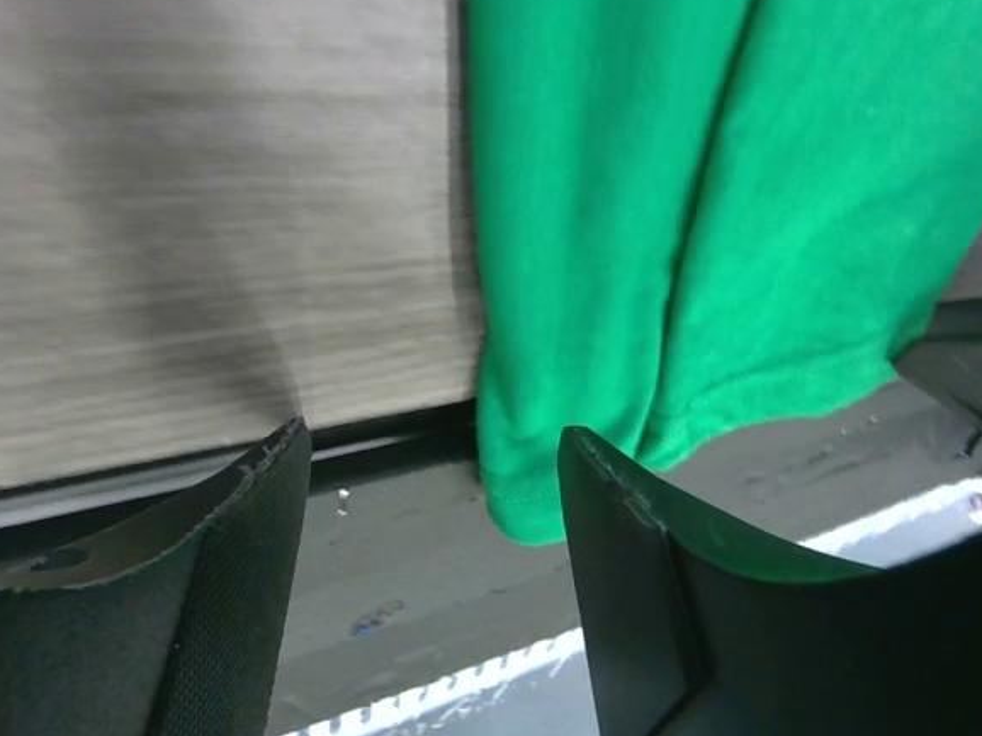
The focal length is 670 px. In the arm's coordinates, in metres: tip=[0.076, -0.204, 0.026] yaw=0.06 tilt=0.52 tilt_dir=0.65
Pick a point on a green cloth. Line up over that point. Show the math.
Green cloth: at (733, 147)
Going straight down, the gripper lands at: (408, 398)
Gap right in the image ≈ 0.076 m
Gap up in the image ≈ 0.055 m
Image right, in the arm's axes = (cos(yaw), sin(yaw)) = (cos(0.06), sin(0.06)) = (0.998, 0.060)
Image up, in the arm's axes = (-sin(yaw), cos(yaw)) = (-0.060, 0.998)
Move = gap right × image right + gap up × image up = 0.076 × (0.998, 0.060) + 0.055 × (-0.060, 0.998) = (0.073, 0.059) m
Target = tip + move = (0.076, -0.204) + (0.073, 0.059) = (0.149, -0.145) m
Length of the move = √(0.073² + 0.059²) = 0.094 m
Lined up before moving (within 0.02 m)? 0.094 ≥ 0.02, so no
